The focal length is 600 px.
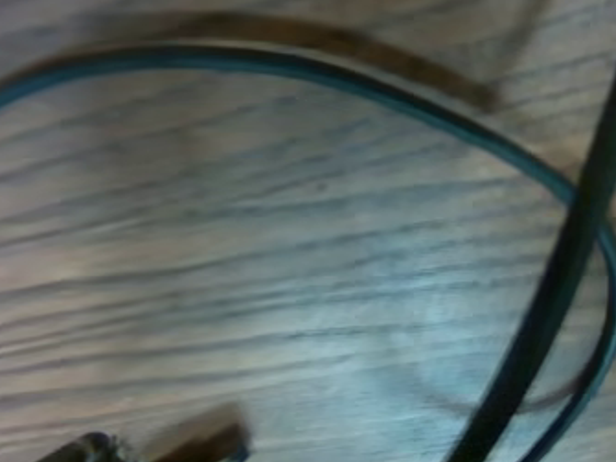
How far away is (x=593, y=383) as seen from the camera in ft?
0.48

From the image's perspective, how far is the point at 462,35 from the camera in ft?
0.37

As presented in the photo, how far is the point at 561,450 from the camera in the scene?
0.534ft

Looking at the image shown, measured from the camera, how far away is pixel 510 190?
12.7 centimetres

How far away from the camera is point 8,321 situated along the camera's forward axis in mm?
155

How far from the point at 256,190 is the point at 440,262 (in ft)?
0.15

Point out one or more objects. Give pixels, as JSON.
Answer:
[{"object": "cable", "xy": [285, 65]}]

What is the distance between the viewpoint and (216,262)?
0.466ft

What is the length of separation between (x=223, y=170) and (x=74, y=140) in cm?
3.0

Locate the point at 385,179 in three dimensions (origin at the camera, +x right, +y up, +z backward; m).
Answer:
(0.017, 0.011, -0.129)

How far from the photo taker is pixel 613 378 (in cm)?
14.9

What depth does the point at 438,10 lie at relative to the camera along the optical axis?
4.39 inches

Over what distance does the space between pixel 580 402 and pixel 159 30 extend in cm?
13.4

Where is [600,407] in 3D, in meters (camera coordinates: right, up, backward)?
(0.081, -0.049, -0.154)

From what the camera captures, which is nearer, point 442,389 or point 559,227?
point 559,227

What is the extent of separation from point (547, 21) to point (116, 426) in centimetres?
14.7
